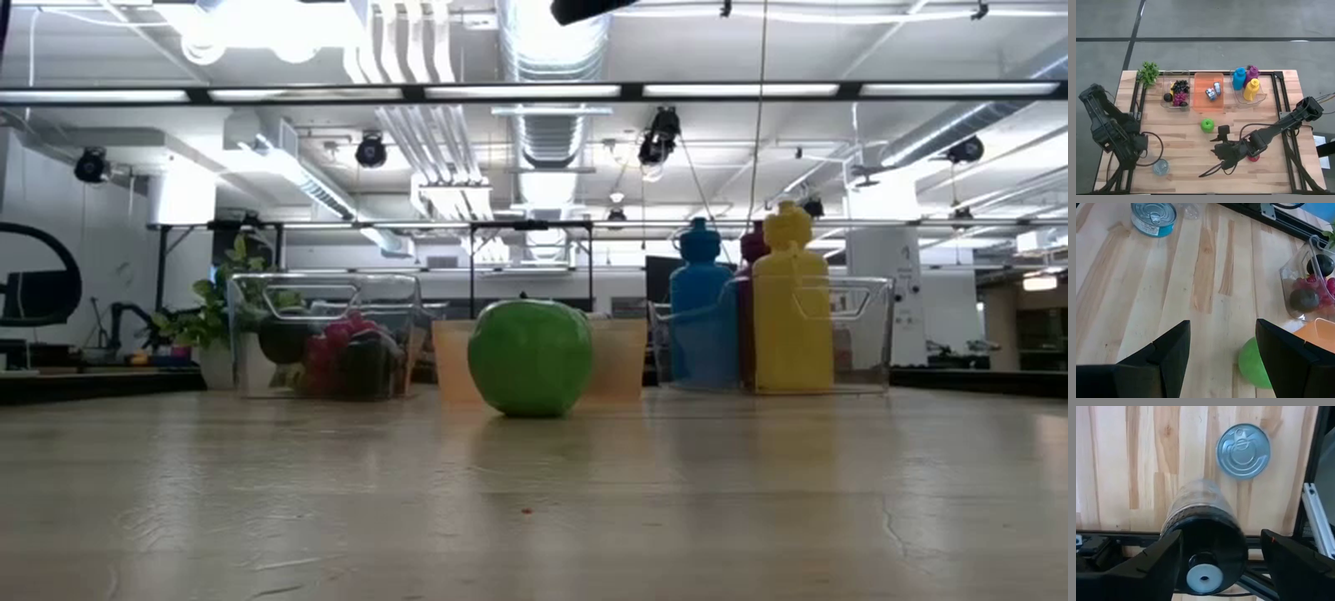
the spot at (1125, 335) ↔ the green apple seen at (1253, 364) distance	18.9cm.
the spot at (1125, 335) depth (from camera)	25.8cm.
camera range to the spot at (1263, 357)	9.6cm.
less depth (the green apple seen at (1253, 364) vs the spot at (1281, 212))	The green apple seen at (1253, 364).
